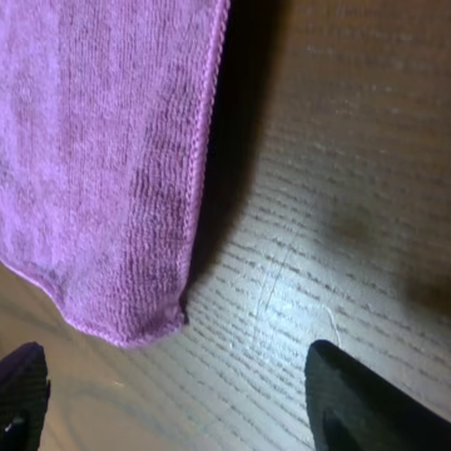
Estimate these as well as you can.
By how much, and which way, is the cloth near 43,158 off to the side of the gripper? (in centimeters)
7 centimeters left, roughly.
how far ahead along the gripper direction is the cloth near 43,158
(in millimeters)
About 130 millimeters.
